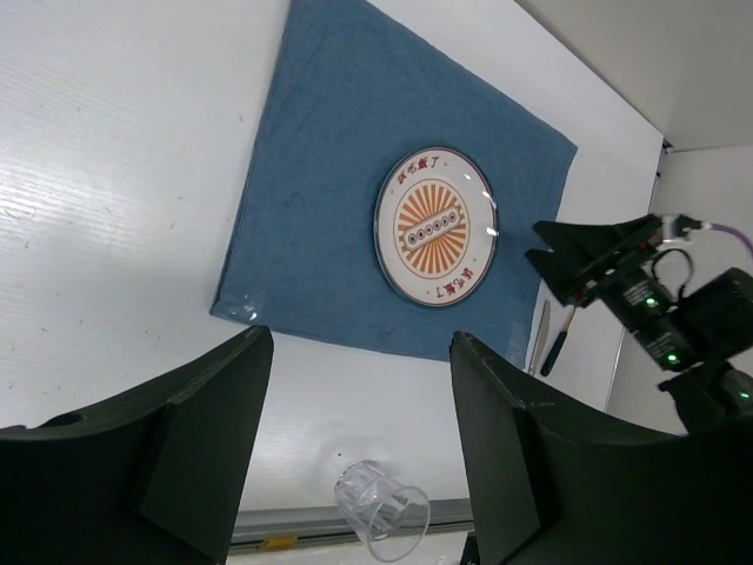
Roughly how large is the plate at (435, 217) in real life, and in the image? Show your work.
Real size ≈ 19.4 cm
Edge pixels: (435, 147), (435, 306)
Size in pixels = 306 - 147 = 159 px
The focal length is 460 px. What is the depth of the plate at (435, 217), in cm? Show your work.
Depth = focal length * real size / size in pixels = 460 * 19.4 / 159 = 56.1 cm
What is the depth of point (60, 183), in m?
0.368
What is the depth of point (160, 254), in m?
0.415
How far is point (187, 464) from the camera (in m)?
0.086
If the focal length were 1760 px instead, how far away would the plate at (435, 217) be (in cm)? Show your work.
Depth = focal length * real size / size in pixels = 1760 * 19.4 / 159 = 214.7 cm
